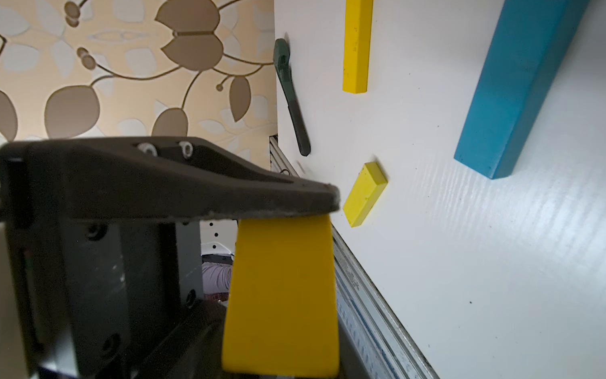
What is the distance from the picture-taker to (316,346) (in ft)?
0.239

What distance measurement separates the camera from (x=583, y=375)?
160mm

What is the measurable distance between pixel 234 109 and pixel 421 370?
59.4 cm

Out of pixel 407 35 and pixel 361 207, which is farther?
pixel 361 207

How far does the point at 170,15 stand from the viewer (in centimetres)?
52.8

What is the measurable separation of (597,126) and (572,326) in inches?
3.83

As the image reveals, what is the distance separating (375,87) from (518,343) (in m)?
0.210

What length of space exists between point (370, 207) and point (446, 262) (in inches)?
3.84

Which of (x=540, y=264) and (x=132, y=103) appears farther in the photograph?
(x=132, y=103)

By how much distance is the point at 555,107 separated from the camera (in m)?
0.147

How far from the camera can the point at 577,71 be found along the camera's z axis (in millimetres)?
137

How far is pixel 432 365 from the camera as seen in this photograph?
0.880 ft

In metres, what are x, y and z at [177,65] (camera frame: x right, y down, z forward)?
(-0.283, -0.260, 0.573)

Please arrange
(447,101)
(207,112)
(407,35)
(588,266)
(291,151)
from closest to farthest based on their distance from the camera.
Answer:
(588,266) < (447,101) < (407,35) < (291,151) < (207,112)

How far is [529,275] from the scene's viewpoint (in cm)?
17.4

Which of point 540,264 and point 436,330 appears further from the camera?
point 436,330

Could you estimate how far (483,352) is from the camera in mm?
215

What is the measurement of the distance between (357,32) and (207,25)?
1.459 ft

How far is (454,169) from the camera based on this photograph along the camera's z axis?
8.06 inches

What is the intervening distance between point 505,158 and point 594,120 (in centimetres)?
3.7

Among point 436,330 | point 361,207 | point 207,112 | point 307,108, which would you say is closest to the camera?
point 436,330

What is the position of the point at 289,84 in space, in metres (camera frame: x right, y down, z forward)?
(-0.025, -0.170, 0.463)

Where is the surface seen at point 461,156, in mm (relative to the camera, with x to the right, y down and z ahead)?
(99, -20, 183)
